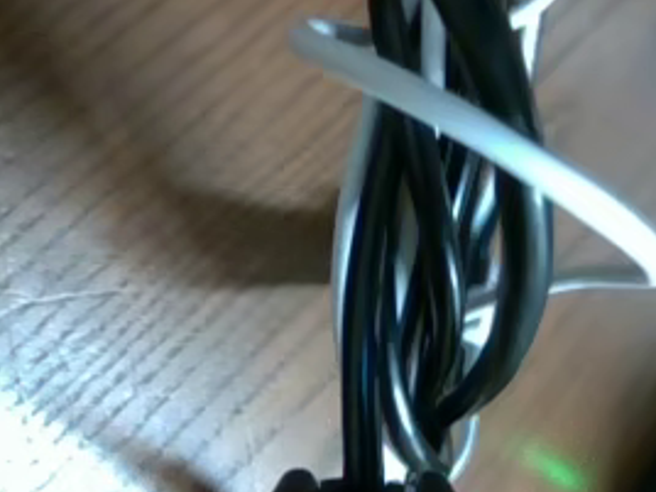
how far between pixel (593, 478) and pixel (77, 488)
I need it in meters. approx. 0.242 m
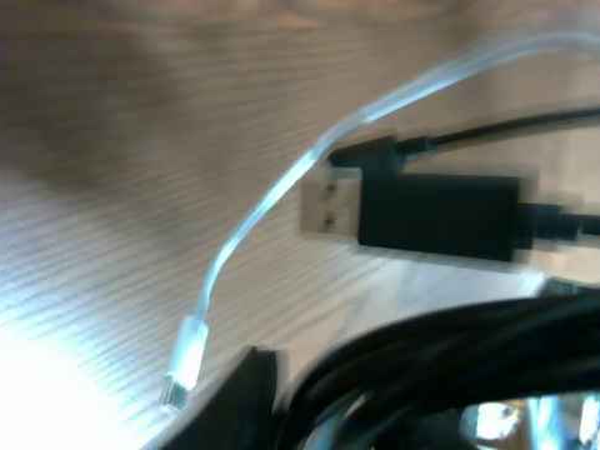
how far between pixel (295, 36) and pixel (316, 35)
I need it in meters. approx. 0.016 m
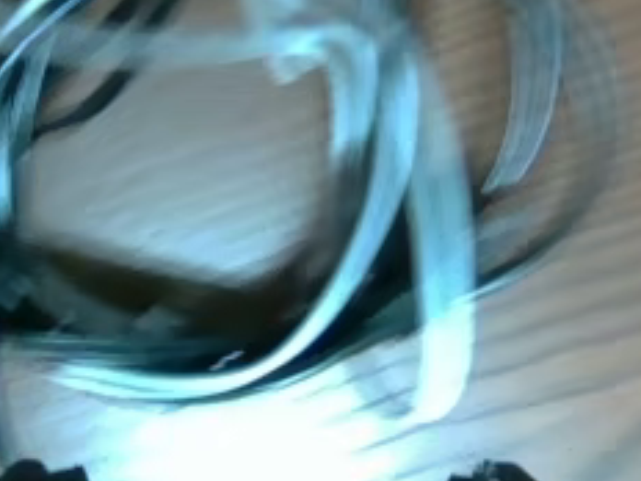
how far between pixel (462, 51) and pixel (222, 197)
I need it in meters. approx. 0.065 m
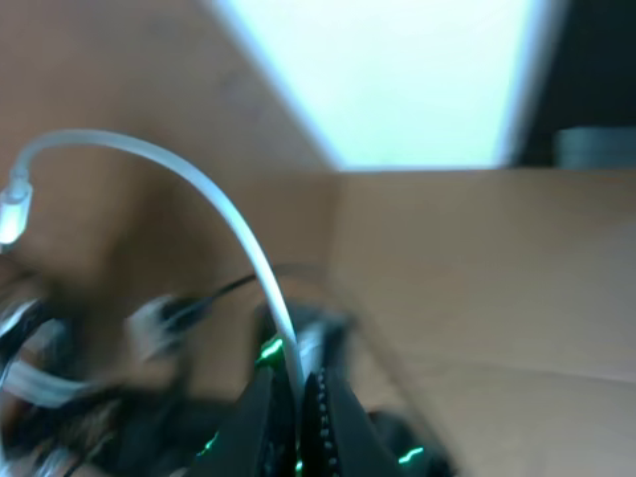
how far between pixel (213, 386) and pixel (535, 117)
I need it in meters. approx. 0.698 m
